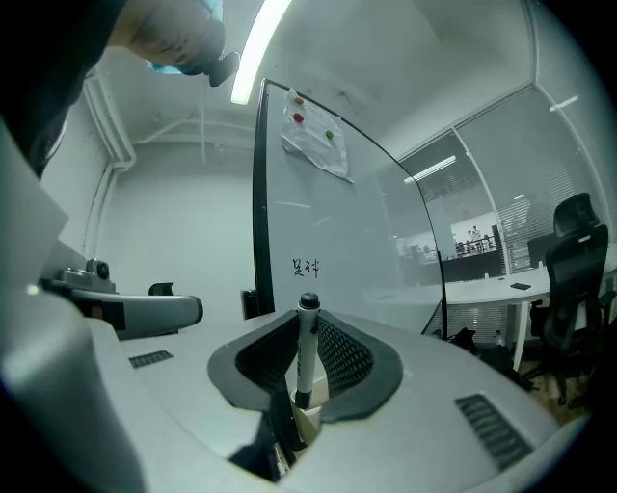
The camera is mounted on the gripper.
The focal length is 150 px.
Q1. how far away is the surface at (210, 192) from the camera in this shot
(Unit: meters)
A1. Somewhere near 1.964 m.

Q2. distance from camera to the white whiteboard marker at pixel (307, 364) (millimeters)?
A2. 105 mm.

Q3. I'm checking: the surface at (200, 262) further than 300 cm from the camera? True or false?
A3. false

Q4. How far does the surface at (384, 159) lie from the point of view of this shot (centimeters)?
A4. It's roughly 60.7 cm from the lens.

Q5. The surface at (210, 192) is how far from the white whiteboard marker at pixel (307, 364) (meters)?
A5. 2.585 m

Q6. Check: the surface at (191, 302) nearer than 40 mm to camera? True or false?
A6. false

